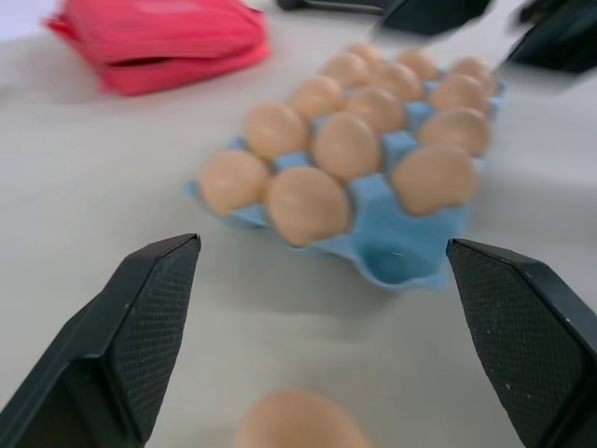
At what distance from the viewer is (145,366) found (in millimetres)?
67

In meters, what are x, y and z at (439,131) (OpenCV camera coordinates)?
(0.080, -0.053, 0.206)

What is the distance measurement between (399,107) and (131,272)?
0.201 m

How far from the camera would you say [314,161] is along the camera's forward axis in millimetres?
203

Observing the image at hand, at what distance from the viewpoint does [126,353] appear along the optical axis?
0.200 ft

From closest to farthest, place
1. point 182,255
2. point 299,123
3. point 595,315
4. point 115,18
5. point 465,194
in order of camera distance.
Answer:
point 595,315
point 182,255
point 465,194
point 299,123
point 115,18

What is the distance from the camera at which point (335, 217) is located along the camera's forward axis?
0.165m

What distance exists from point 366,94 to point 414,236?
0.096 m

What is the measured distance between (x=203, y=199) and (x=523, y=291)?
149 mm

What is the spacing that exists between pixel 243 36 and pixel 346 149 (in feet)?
0.788

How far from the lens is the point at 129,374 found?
0.202 feet

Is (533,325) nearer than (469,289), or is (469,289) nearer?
(533,325)

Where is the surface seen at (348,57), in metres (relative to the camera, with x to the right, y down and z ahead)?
(0.037, -0.123, 0.268)

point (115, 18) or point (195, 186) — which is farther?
point (115, 18)

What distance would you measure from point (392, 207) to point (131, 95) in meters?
0.303

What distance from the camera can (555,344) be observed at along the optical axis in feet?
0.201

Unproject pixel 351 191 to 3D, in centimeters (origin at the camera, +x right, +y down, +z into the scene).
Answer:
(2.6, -1.7, 18.2)

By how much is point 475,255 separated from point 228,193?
0.385ft

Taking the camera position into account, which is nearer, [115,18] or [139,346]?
[139,346]

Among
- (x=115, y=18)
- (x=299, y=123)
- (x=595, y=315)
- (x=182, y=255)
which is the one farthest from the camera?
(x=115, y=18)

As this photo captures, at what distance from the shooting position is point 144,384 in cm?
6.6

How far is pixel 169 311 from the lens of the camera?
0.255ft

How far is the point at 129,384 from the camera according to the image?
0.202 feet
